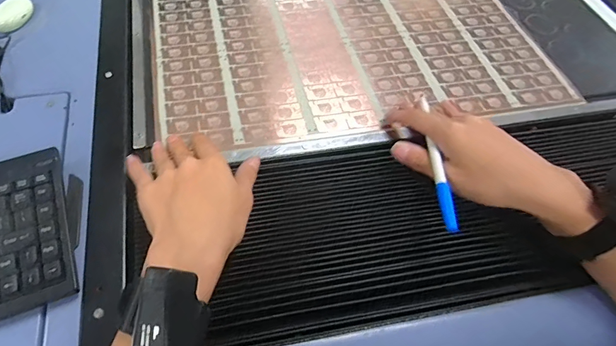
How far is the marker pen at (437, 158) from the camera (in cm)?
37.7
